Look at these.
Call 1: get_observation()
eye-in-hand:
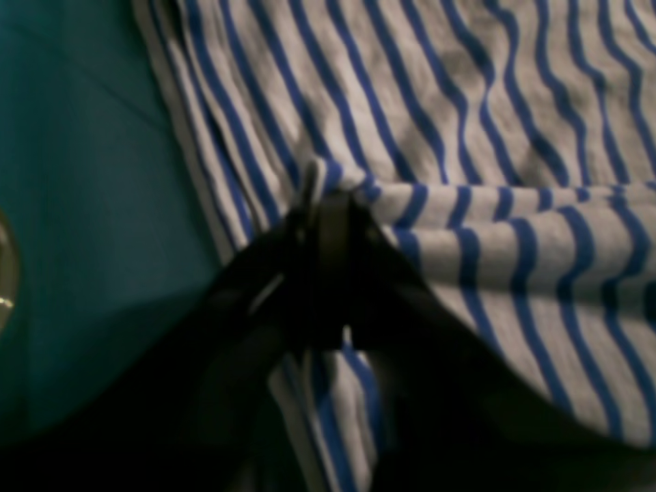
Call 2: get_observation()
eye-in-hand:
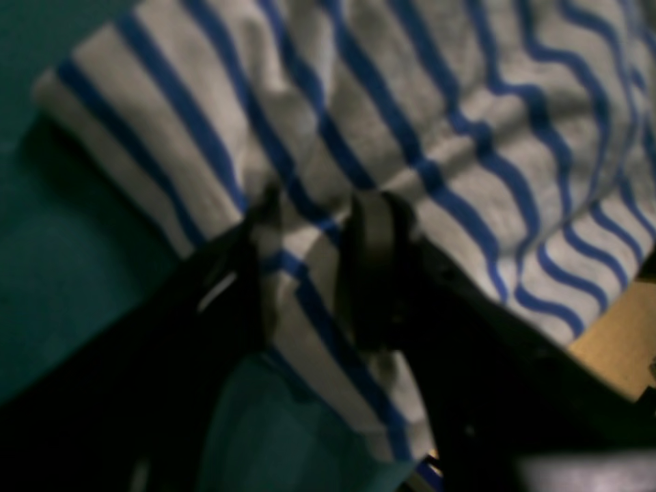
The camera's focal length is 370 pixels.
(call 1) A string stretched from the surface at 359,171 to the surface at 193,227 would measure 8 cm.
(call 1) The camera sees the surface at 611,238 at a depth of 15 cm.
